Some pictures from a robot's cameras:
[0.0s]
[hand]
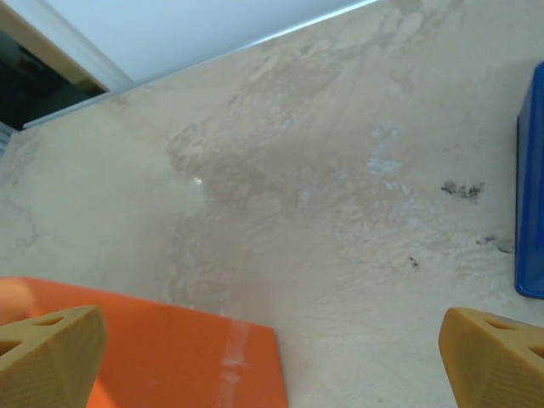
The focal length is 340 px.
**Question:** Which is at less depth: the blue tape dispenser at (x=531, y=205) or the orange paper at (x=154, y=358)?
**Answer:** The orange paper.

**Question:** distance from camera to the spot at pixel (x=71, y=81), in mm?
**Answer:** 668 millimeters.

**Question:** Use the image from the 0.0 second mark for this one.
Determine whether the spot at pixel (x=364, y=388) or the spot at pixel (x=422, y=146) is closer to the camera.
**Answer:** The spot at pixel (x=364, y=388).

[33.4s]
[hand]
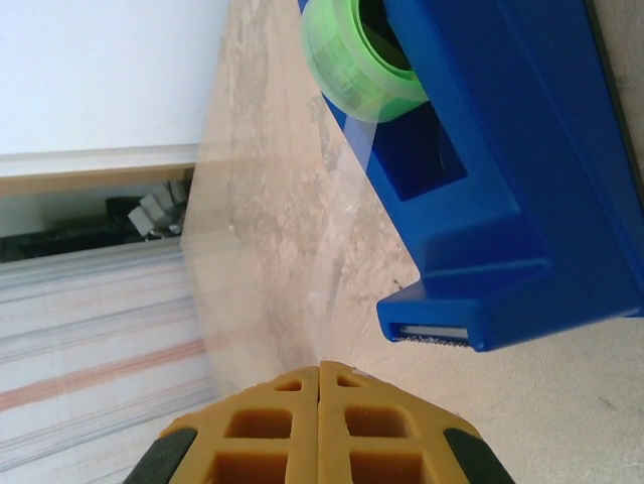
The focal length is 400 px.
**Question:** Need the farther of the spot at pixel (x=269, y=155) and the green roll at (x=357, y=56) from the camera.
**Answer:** The spot at pixel (x=269, y=155).

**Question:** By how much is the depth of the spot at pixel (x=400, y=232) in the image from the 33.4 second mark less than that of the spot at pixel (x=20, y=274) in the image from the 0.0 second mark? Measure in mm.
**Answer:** 354 millimeters.

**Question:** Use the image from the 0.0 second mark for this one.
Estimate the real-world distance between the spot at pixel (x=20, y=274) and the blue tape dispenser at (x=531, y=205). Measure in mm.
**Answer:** 616 millimeters.

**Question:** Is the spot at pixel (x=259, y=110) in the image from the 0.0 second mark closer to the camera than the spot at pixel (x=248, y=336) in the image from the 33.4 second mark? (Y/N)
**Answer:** Y.

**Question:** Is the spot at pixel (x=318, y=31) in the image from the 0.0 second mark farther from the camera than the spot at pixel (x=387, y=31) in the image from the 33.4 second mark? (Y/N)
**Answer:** Y.

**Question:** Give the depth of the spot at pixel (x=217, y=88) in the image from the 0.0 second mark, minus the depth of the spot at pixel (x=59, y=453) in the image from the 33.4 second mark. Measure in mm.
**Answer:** -281 millimeters.

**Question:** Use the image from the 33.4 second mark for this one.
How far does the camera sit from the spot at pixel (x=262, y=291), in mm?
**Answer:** 446 millimeters.

